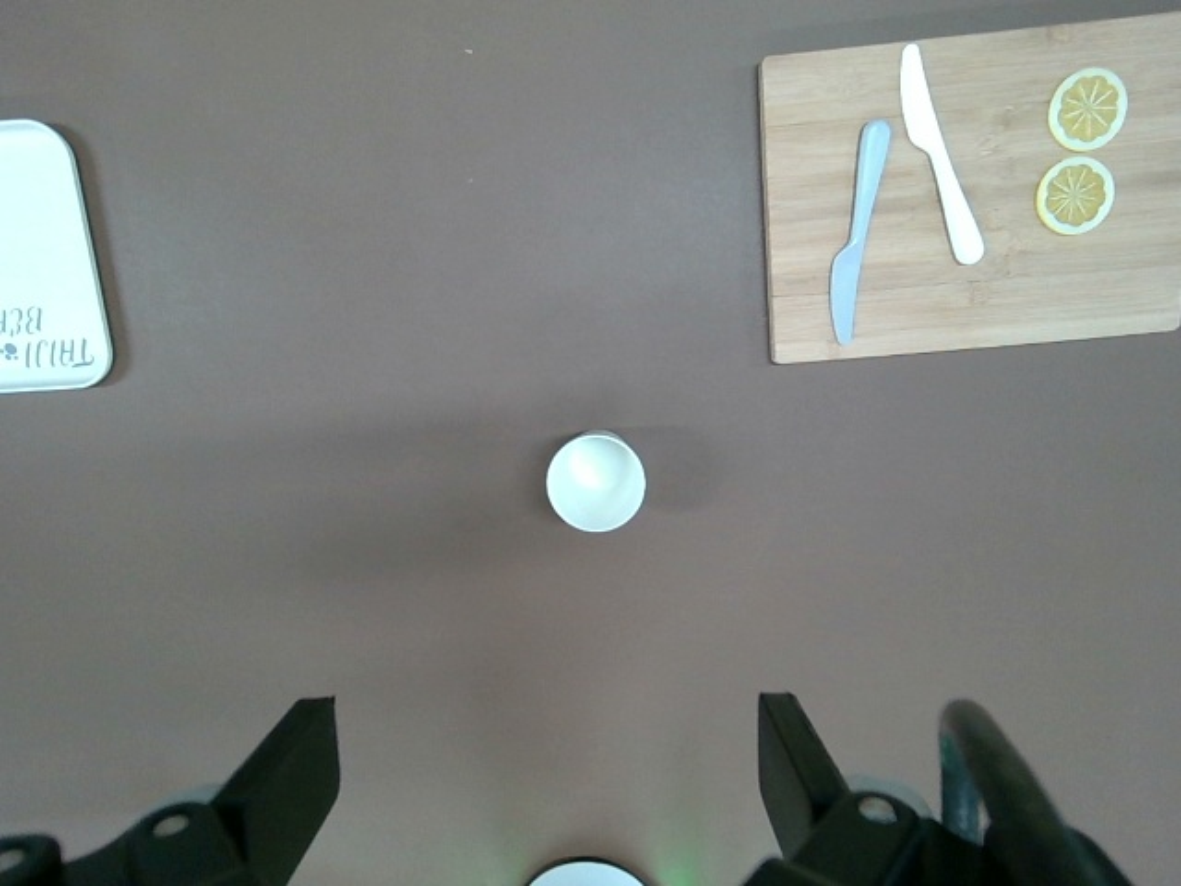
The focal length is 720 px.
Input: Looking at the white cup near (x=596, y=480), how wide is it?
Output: The white cup near (x=596, y=480) is approximately 78 millimetres in width.
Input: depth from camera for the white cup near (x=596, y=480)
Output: Relative to the camera, the white cup near (x=596, y=480) sits at a depth of 581 millimetres.
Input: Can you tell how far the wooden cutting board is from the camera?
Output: In this image, the depth of the wooden cutting board is roughly 577 millimetres.
